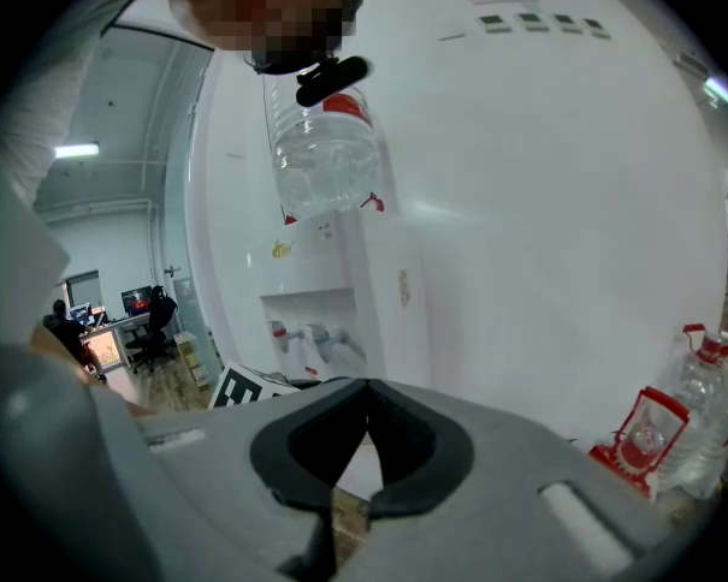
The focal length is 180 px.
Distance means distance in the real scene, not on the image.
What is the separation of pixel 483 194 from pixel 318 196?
370mm

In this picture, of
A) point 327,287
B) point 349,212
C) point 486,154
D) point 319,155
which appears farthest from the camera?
point 486,154

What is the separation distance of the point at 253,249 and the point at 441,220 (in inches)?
17.03

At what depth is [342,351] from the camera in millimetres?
316

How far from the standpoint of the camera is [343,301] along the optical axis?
27.7 cm

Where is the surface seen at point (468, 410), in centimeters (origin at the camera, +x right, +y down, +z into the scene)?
(4.4, 5.1, 6.2)

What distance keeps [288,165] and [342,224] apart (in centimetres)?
21.8

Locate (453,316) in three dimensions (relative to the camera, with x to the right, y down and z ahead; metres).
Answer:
(0.232, 0.068, 0.441)

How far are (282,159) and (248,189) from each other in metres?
0.640

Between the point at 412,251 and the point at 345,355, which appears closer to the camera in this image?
the point at 345,355

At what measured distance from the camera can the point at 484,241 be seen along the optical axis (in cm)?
37.0

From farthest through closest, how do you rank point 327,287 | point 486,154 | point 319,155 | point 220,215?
point 220,215
point 486,154
point 319,155
point 327,287

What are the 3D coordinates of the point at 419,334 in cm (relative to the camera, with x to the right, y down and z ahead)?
(12.5, 10.0, 39.6)

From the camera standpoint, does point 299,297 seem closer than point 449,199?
Yes

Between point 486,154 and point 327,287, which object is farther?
point 486,154

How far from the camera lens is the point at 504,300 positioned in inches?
14.64

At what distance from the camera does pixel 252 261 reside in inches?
13.50

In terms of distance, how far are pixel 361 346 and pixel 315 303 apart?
11.0 cm

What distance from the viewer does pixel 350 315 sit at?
0.279 m

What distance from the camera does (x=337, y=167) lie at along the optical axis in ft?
0.955

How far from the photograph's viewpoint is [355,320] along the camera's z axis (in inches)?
10.92

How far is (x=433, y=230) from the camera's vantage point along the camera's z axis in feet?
1.388

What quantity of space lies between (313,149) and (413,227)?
0.289 m
